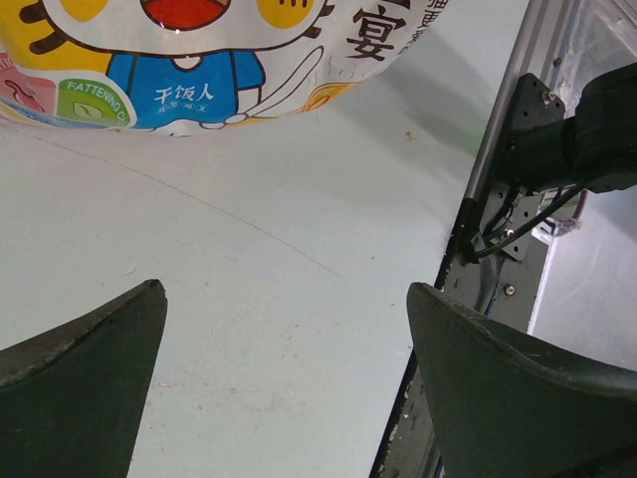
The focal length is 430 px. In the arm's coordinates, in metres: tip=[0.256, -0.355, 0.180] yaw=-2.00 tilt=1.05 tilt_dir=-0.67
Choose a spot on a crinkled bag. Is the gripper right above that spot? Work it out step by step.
Crinkled bag: pixel (169, 67)
Going straight down, the gripper lands at: (190, 290)
Error right in the image: about -0.037 m
Error up in the image: about 0.090 m
Image right, in the arm's axes = (cos(yaw), sin(yaw)) = (cos(-2.00), sin(-2.00)) = (-0.416, -0.909)
Image up, in the arm's axes = (-sin(yaw), cos(yaw)) = (0.909, -0.416)
Move = error right * image right + error up * image up = -0.037 * (-0.416, -0.909) + 0.090 * (0.909, -0.416) = (0.097, -0.004) m
Goal = tip + move = (0.256, -0.355) + (0.097, -0.004) = (0.353, -0.359) m
Distance to move = sqrt(0.097^2 + (-0.004)^2) = 0.097 m
Lined up (within 0.02 m)? 0.097 >= 0.02, so no
